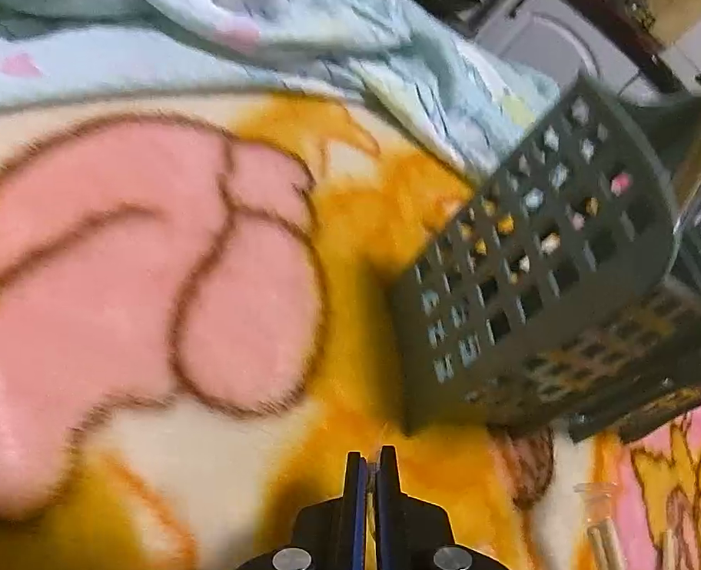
Question: Which of these is closer to the viewer: the spot at <280, 279> or the spot at <349, 37>? Tell me briefly.
Answer: The spot at <280, 279> is nearer the lens.

Question: How far is the spot at <244, 143> to the spot at <280, 279>? Tell me briefly.
Answer: It comes to 7.7 cm.

Question: The spot at <669, 398> or the spot at <407, 67>, which one's closer? Tell me briefly.
Answer: The spot at <669, 398> is closest.

Question: Estimate the camera's range to the spot at <244, 143>. Tell me briefly.
Answer: Depth: 21.4 cm.

